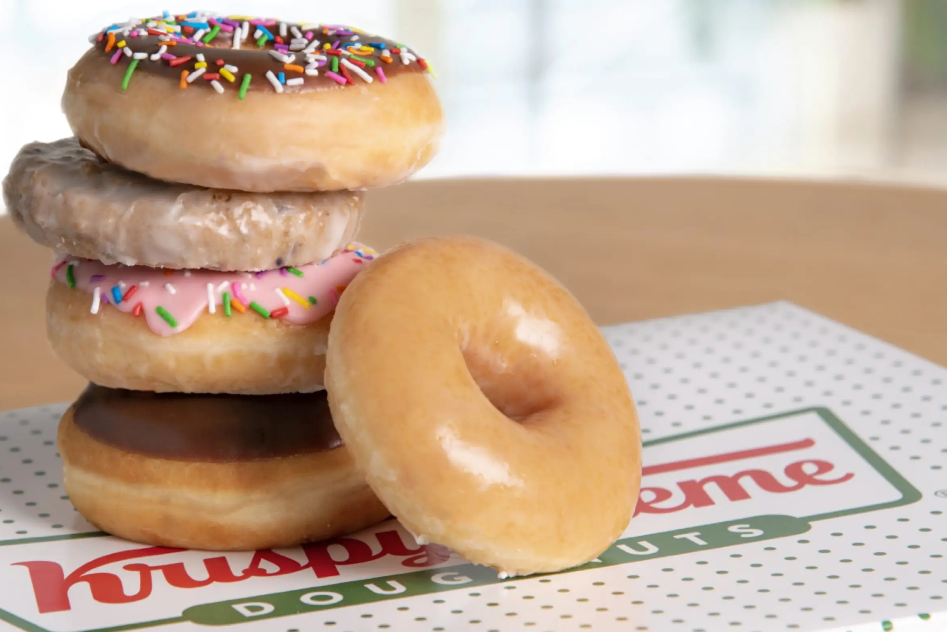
measured depth of the stack of doughnuts: 50 cm
deeper of the point at x=478, y=526 and the point at x=755, y=394: the point at x=755, y=394
the point at x=725, y=411–the stack of doughnuts near x=215, y=265 distance: 19 cm
